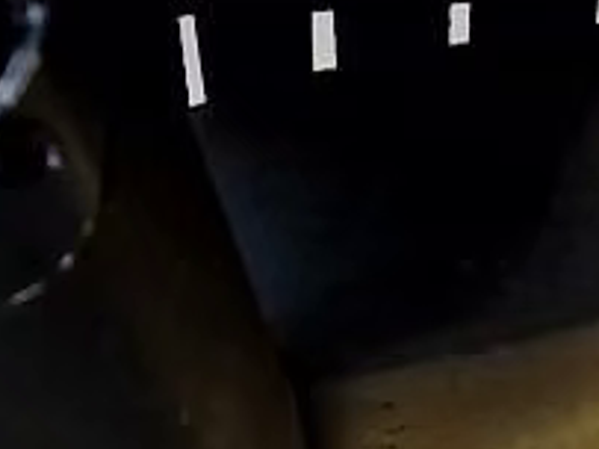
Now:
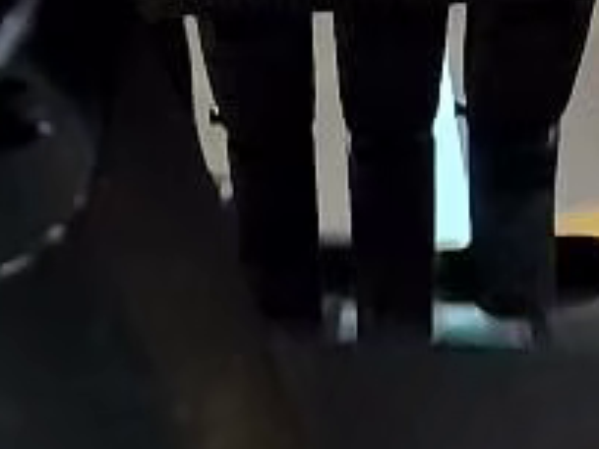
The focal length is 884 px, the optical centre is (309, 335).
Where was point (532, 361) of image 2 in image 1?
moved
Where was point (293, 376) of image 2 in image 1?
on the gripper
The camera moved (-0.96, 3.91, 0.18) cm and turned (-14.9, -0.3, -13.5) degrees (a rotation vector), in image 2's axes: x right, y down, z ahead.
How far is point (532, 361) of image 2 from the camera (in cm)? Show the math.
Same point in image 1: it moved, so can't triangulate
Estimated depth ≈ 8.4 cm
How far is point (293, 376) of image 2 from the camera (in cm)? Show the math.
Same point in image 1: it moves with the camera, so can't triangulate
Estimated depth ≈ 8.1 cm
